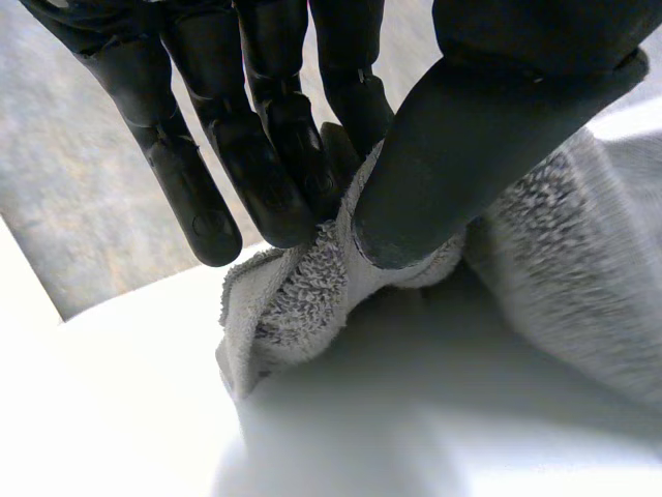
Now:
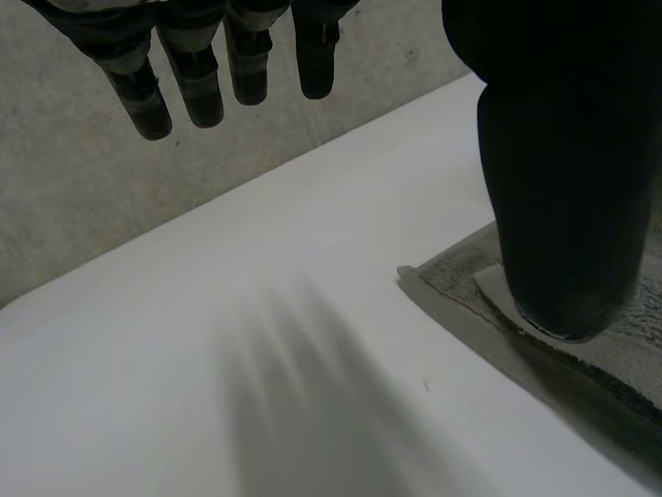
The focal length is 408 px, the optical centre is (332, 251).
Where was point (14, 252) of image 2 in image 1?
[101, 258]
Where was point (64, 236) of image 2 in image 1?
[149, 249]
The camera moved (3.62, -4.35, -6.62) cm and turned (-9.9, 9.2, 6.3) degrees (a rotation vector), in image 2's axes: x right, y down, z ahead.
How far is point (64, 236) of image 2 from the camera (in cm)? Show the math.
Same point in image 1: (149, 249)
Lens distortion: small
Without the rotation = (149, 249) rotated by (9.9, -9.2, -6.3) degrees = (57, 201)
Disparity in y = 201 - 236 = -35 px
Pixels from centre = 201 - 251 = -50 px
Depth = (focal length * move down - pixels from centre * move ahead) / disparity = (408 * (-4.35) - (-50) * (-6.62)) / (-35) = (-1774.8 - 331) / (-35) = -2105.8 / (-35) = 60.2 cm
